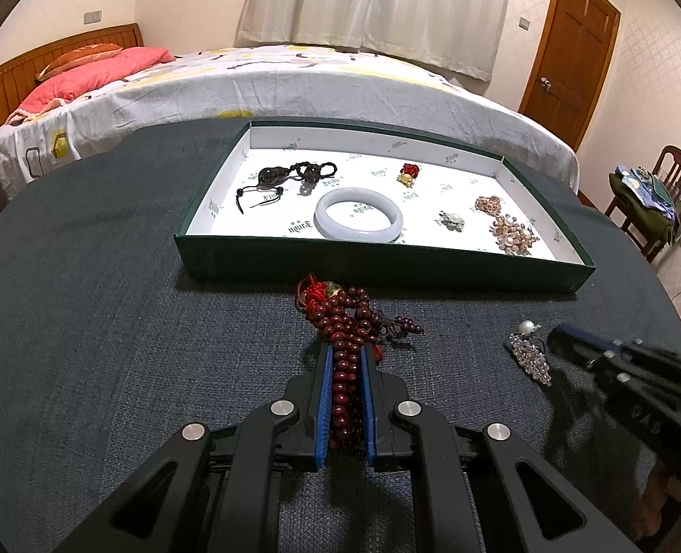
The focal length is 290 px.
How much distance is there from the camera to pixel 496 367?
149mm

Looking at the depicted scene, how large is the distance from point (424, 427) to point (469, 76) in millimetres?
2169

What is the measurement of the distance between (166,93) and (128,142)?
186mm

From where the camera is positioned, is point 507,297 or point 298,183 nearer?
point 507,297

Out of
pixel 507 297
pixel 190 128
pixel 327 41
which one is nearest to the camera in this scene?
pixel 507 297

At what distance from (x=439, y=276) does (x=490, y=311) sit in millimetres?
46

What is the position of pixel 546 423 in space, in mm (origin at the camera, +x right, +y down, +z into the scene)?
(123, 88, 123)

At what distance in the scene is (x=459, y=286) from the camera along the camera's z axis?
7.27 inches

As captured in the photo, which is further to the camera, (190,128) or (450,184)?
(190,128)

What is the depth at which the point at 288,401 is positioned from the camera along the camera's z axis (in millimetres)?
79

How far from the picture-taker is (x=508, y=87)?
1.504 metres

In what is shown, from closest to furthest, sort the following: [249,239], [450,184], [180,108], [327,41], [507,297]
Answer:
[249,239] < [507,297] < [450,184] < [180,108] < [327,41]

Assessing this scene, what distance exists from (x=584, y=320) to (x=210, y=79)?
0.690 m

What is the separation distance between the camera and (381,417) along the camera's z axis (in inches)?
2.91

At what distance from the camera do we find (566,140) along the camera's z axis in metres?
1.724

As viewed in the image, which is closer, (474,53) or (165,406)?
(165,406)

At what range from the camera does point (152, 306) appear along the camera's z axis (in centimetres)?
14.7

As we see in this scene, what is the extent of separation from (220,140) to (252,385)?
0.323 metres

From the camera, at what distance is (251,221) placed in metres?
0.208

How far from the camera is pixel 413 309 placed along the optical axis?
0.562ft

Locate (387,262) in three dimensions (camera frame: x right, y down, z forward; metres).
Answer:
(0.027, -0.008, 0.163)

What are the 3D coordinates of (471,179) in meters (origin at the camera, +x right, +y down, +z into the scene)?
(0.162, -0.122, 0.319)

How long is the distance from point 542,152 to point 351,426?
2.369 ft
